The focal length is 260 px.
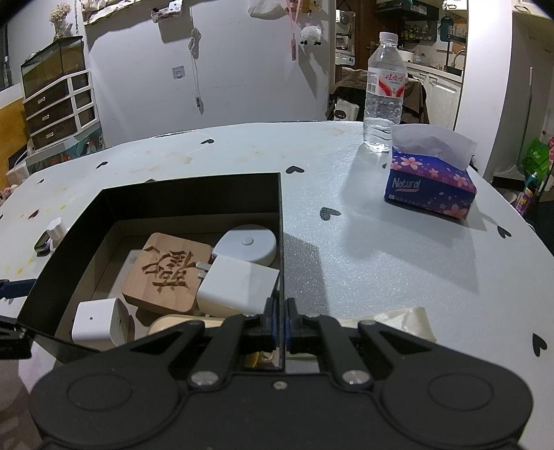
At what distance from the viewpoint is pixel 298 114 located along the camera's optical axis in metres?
1.07

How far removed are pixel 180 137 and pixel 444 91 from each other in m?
1.92

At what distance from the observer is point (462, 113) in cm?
129.2

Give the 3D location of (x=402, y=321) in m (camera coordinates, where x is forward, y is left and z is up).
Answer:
(0.175, -0.092, -0.062)

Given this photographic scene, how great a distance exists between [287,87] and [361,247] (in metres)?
1.00

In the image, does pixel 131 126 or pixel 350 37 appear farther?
pixel 350 37

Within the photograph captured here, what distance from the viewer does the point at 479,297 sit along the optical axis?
0.19 m

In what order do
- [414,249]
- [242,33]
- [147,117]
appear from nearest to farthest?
[414,249] < [242,33] < [147,117]

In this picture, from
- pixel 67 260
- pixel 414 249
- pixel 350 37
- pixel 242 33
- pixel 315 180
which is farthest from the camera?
pixel 350 37

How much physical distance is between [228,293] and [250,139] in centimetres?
38.5

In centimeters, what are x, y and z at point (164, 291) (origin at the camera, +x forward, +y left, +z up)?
(18.6, 9.3, -4.0)

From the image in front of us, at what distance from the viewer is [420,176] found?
0.26 m

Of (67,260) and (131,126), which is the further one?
(131,126)

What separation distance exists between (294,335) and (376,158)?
1.306 ft

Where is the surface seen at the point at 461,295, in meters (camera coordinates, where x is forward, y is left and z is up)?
(0.195, -0.168, -0.052)

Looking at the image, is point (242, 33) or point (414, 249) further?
point (242, 33)

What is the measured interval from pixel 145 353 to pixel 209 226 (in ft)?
0.67

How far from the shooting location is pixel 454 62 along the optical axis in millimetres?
1491

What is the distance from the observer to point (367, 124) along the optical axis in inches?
16.36

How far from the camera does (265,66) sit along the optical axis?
91.0 centimetres

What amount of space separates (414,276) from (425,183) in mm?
121

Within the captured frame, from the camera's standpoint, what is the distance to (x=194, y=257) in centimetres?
21.6

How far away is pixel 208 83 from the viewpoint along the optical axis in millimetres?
937
